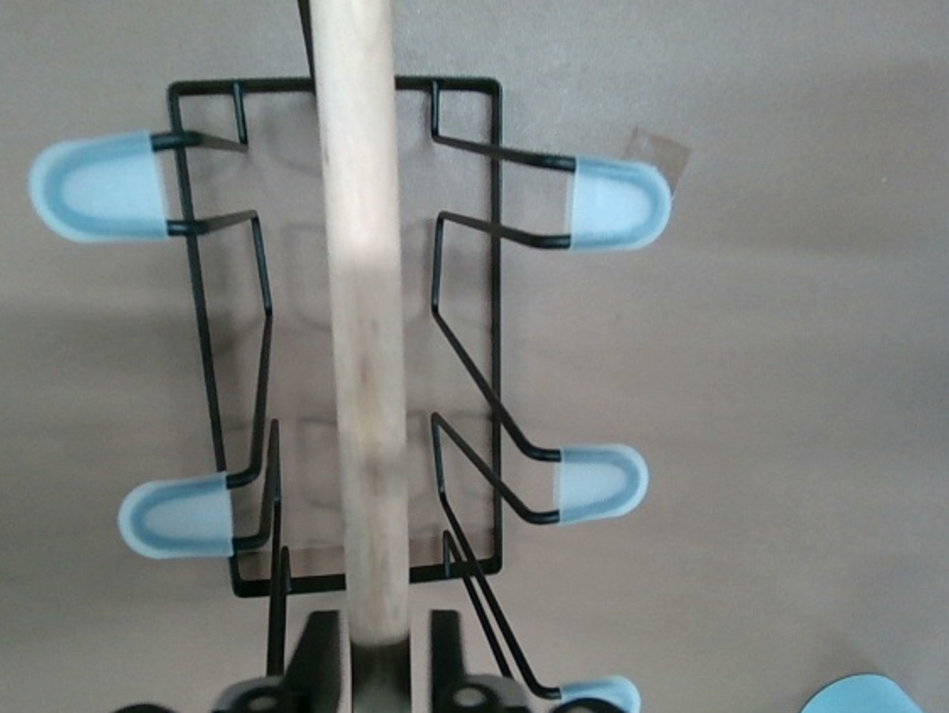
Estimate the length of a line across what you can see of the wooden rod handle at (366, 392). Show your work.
Physical span ≈ 1.3 cm
Edge pixels: (336, 394), (405, 390)
Apparent span = sqrt((405 - 336)^2 + (394 - 390)^2) = 69 px
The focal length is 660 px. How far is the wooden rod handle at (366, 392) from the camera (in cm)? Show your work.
Distance = focal length * physical span / apparent span = 660 * 1.3 / 69 = 12.4 cm
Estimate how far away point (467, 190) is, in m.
0.29
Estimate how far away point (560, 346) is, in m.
0.31
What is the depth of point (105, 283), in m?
0.28
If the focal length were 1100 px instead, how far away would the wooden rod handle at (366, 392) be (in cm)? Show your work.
Distance = focal length * physical span / apparent span = 1100 * 1.3 / 69 = 20.7 cm
